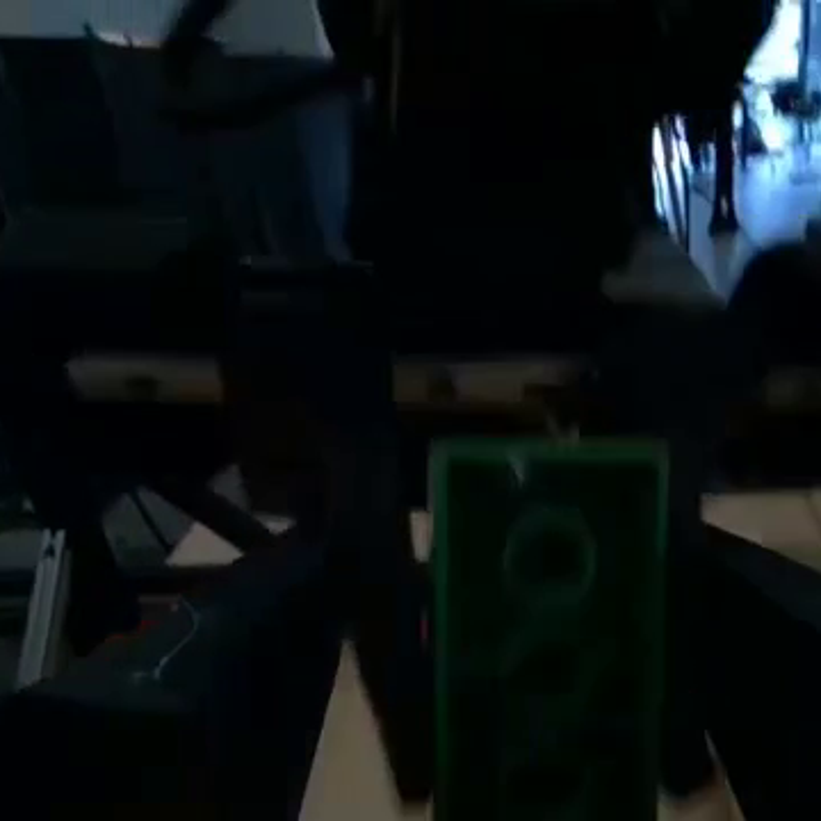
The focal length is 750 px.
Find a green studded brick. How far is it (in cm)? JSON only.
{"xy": [548, 505], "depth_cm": 9.5}
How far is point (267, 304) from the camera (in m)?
0.134
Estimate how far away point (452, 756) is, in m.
0.096
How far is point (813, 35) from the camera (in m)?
4.194
